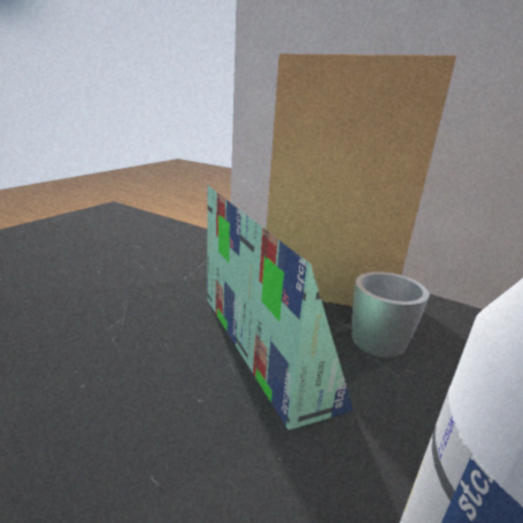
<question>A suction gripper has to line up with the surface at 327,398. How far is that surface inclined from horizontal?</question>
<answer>around 90°</answer>
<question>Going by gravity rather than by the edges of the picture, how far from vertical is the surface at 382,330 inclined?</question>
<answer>around 7°</answer>
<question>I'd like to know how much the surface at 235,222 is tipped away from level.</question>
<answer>around 90°</answer>
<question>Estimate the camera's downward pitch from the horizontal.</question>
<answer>around 24°</answer>
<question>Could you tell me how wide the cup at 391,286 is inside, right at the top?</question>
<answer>around 0.042 m</answer>
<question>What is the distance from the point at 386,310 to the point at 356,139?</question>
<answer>around 0.130 m</answer>
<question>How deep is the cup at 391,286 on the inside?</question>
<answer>around 0.042 m</answer>
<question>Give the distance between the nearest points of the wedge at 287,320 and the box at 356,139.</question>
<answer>around 0.009 m</answer>
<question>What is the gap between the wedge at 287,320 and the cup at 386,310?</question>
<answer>around 0.043 m</answer>
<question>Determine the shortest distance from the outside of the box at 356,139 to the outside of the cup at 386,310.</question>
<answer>around 0.024 m</answer>
